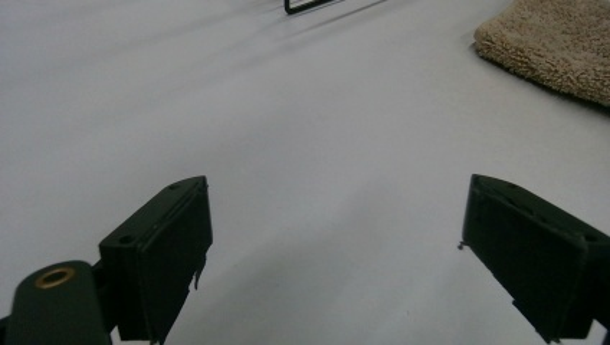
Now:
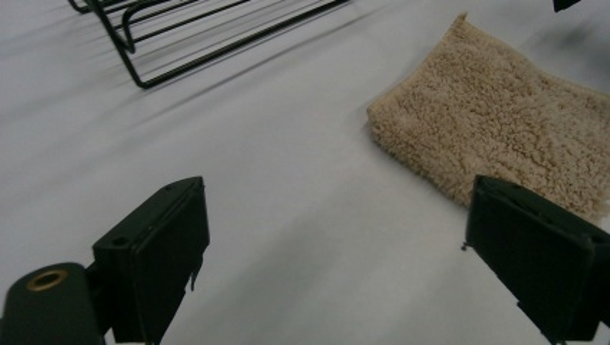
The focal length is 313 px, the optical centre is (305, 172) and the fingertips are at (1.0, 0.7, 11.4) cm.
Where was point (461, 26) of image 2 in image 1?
out of view
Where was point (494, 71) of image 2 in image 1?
[579, 3]
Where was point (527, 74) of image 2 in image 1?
[609, 5]
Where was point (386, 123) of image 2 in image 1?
[497, 35]
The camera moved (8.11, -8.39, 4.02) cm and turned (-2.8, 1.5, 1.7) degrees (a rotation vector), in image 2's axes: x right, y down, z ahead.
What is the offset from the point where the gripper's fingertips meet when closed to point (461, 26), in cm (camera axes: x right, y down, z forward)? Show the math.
Same point in image 1: out of view, so can't triangulate
Estimated depth ≈ 22.4 cm
Right of the camera ≈ 11.2 cm
Down from the camera ≈ -10.6 cm
Offset = (right, down, depth) − fingertips = (11.2, -10.6, 22.4) − (1.0, 0.7, 11.4) = (10.2, -11.3, 11.0) cm
Would the fingertips close on that exact spot? no
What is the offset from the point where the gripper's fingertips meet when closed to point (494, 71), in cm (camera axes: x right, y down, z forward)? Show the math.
Same point in image 1: (579, 3)
Lens distortion: small
Without the rotation = (579, 3) rotated by (2.8, -1.5, -1.7) degrees = (567, -21)
Parallax in y = -21 − 71 = -92 px
Pixels from centre = -21 − 172 = -193 px
Depth = (focal length × move down − pixels from centre × move ahead) ÷ parallax = (313 × (-8.39) − (-193) × 4.02) ÷ (-92) = (-2626.07 − (-775.86)) ÷ (-92) = -1850.21 ÷ (-92) = 20.1 cm
Right of the camera = (x − centre x) × depth ÷ focal length = (494 − 305) × 20.1 ÷ 313 = 12.1 cm
Down from the camera = (y − centre y) × depth ÷ focal length = (71 − 172) × 20.1 ÷ 313 = -6.5 cm
Offset = (right, down, depth) − fingertips = (12.1, -6.5, 20.1) − (1.0, 0.7, 11.4) = (11.1, -7.2, 8.7) cm
Would the fingertips close on that exact spot? no
